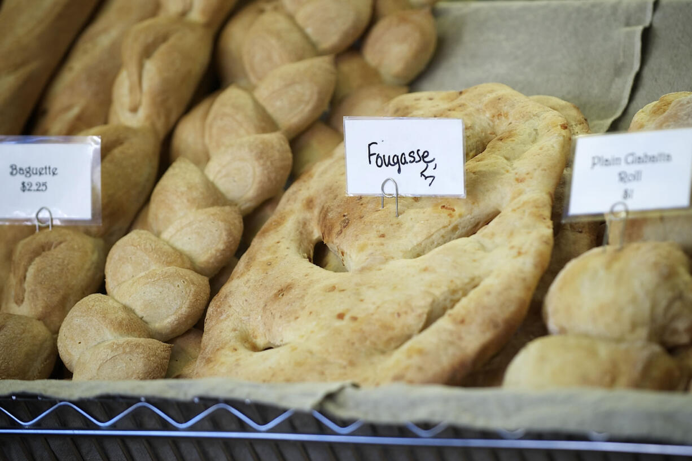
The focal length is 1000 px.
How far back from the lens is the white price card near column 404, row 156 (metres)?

approx. 0.726 meters

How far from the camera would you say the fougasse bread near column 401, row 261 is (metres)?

approx. 0.715 meters

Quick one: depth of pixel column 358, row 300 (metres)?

approx. 0.694 meters

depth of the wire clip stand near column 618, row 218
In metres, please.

approx. 0.647 meters

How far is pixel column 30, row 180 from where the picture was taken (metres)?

approx. 0.841 meters

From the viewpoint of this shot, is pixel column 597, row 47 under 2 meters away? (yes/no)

yes

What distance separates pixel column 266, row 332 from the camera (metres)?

approx. 0.736 meters

